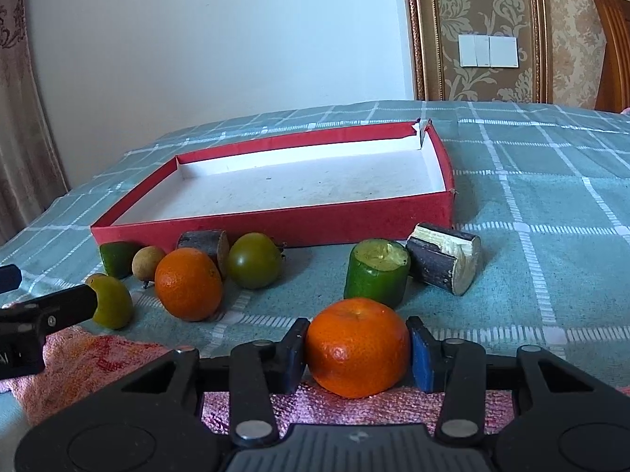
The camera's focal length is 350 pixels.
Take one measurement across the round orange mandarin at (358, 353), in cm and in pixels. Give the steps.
Real span: about 3.8 cm
Edge pixels: (353, 297), (363, 398)
Span in the image = sqrt((363 - 353)^2 + (398 - 297)^2) = 101 px
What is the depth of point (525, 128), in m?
0.45
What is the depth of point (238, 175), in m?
0.39
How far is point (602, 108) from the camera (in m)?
0.87
